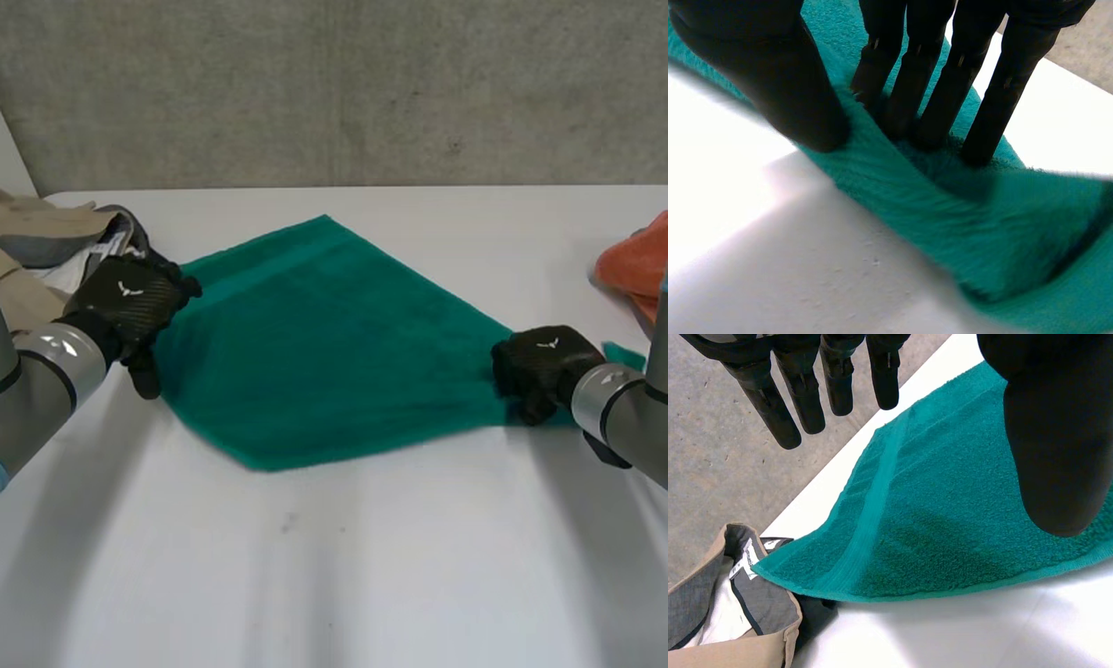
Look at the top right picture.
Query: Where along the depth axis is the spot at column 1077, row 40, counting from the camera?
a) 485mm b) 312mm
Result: a
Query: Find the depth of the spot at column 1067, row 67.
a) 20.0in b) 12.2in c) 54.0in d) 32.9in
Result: a
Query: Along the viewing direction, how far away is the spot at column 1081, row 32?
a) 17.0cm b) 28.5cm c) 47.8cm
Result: c
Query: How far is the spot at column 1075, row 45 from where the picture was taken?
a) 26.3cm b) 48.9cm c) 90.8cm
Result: b
